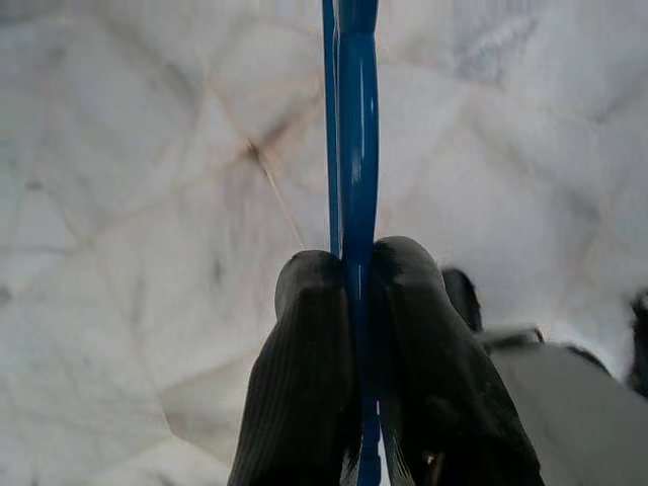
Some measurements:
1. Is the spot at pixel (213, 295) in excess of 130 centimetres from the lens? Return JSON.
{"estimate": false}
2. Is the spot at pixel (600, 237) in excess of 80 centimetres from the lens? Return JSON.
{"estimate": false}
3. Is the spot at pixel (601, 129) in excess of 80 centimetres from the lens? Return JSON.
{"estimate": false}
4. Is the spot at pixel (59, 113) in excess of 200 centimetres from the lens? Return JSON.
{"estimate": false}
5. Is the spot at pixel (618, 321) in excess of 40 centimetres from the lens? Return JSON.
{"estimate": true}
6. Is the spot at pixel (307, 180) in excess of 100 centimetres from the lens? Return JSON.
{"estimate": false}
